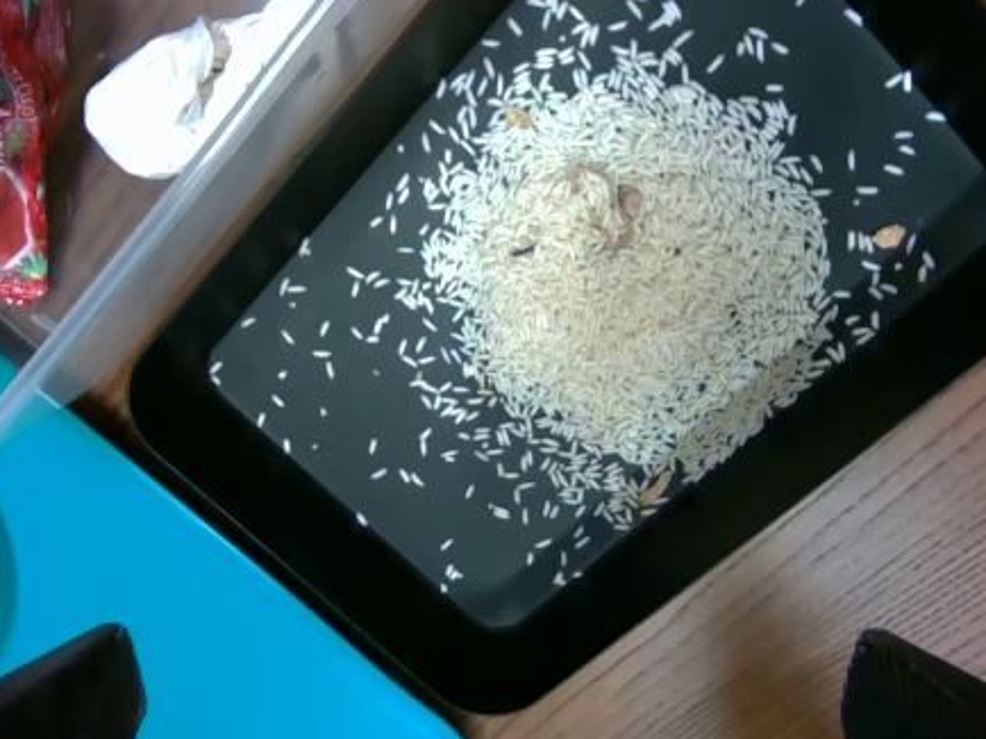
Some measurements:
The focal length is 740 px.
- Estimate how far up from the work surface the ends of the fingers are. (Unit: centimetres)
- The drop is 18.2 centimetres.
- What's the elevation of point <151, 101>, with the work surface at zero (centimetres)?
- It's 2.4 centimetres up.
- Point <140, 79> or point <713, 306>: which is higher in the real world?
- It's point <140, 79>.
